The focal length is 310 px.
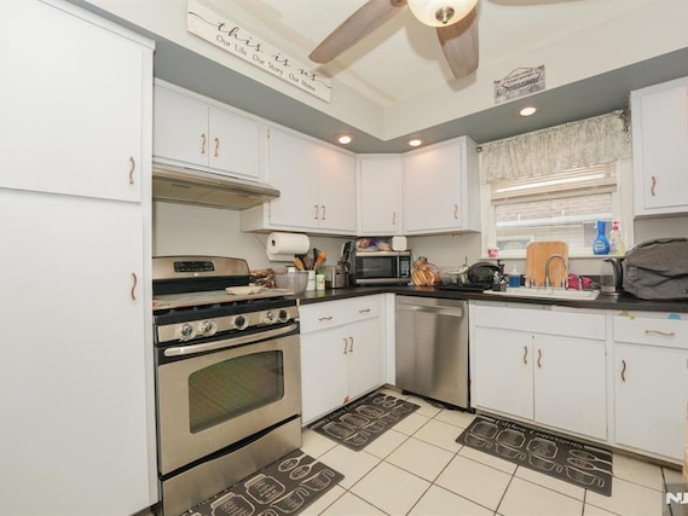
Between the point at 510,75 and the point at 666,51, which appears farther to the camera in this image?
the point at 510,75

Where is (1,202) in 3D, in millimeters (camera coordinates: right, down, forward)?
(-1207, -197, 1124)

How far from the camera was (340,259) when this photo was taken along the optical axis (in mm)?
3002

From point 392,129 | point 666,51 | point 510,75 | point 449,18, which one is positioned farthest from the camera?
point 392,129

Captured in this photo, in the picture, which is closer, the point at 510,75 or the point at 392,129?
the point at 510,75

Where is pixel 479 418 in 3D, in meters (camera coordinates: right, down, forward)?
(0.97, 1.15, 2.17)

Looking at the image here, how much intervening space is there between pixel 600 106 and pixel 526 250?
112 cm

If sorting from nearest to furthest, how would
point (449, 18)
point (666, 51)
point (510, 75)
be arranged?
point (449, 18) → point (666, 51) → point (510, 75)

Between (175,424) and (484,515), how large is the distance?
144 cm

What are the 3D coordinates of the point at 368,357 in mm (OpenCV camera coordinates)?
(200, 799, 2480)

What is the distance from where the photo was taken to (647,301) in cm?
167

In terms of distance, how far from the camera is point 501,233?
2.76m

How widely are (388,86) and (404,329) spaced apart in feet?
6.44

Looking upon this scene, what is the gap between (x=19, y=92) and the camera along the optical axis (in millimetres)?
1162

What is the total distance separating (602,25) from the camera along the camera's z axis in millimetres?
1723

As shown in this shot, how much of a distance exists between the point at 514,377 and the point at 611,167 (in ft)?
5.71

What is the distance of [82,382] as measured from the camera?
126cm

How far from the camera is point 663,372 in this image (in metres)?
1.56

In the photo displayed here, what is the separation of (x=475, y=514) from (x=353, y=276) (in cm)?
184

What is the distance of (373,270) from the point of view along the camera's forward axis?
9.42ft

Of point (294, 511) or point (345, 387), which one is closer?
point (294, 511)

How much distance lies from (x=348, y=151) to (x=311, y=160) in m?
0.51

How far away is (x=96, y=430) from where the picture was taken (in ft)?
4.23
